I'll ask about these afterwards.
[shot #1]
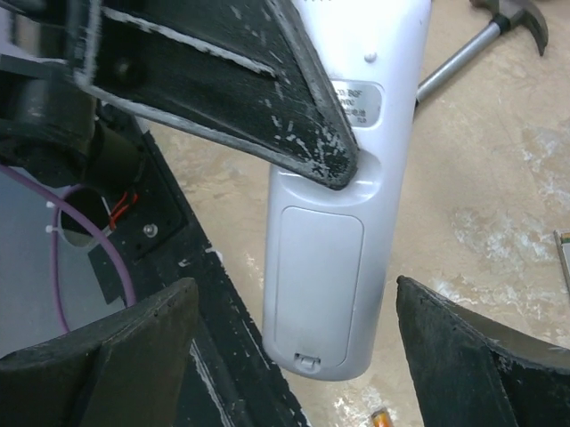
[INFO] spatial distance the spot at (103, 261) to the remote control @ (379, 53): 0.382m.
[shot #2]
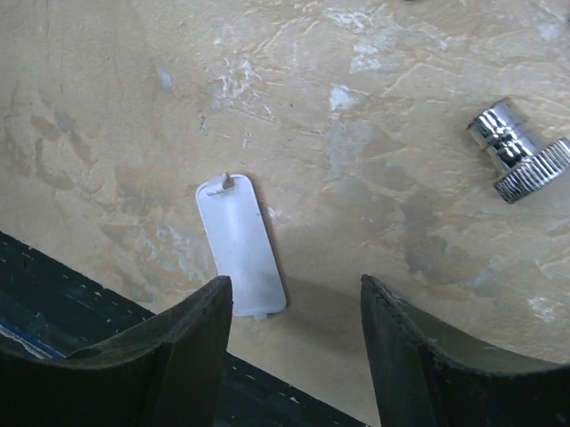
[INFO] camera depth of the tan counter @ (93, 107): 0.181m.
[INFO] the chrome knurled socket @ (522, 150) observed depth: 0.108m.
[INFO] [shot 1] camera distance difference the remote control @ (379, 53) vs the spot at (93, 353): 0.028m.
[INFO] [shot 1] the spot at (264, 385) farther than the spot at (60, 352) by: 0.237m.
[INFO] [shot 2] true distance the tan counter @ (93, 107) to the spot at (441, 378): 0.181m.
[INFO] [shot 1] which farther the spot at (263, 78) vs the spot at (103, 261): The spot at (103, 261).
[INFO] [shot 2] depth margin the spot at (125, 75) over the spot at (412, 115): 0.038m.
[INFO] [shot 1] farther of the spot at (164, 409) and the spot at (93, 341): The spot at (164, 409).
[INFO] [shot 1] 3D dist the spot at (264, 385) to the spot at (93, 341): 0.256m.
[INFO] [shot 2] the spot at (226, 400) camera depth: 0.189m.
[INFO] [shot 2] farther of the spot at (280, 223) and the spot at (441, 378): The spot at (280, 223).
